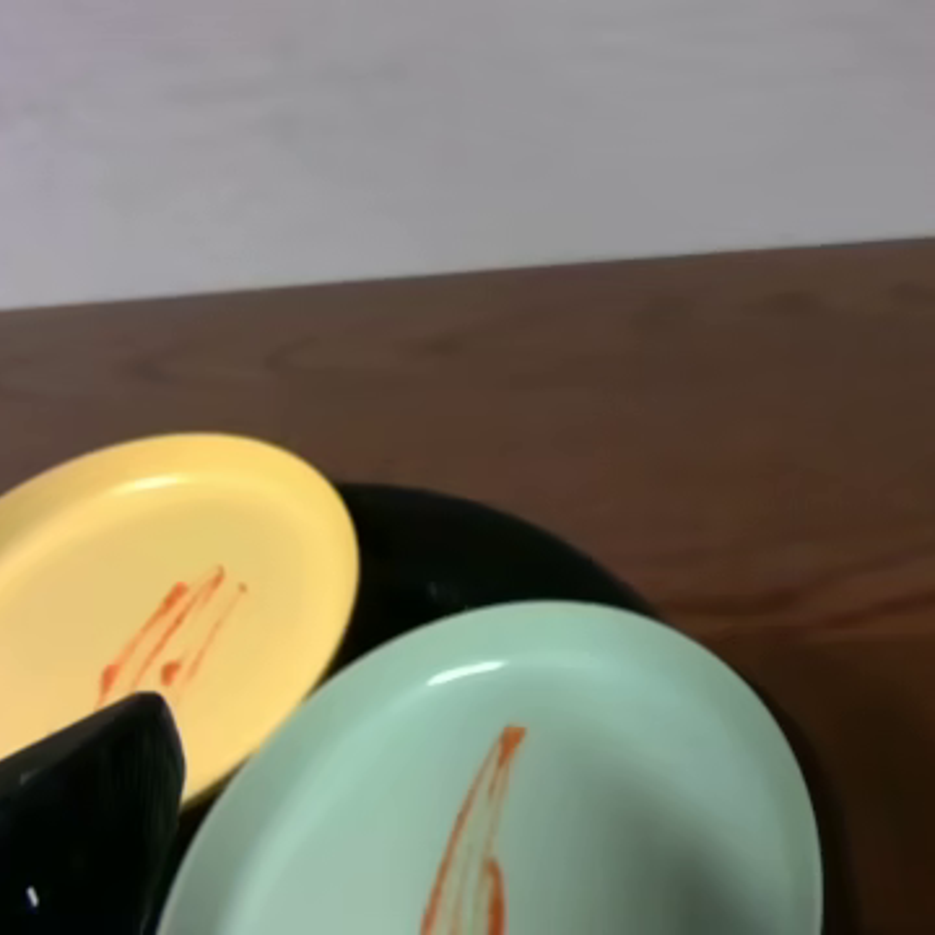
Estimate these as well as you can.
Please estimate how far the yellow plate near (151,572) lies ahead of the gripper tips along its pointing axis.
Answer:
Roughly 23.1 centimetres ahead of the tips.
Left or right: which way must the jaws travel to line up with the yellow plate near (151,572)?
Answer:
Left.
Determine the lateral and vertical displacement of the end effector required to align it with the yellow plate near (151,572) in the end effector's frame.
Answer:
Move 18.5 centimetres to the left and 11.8 centimetres down.
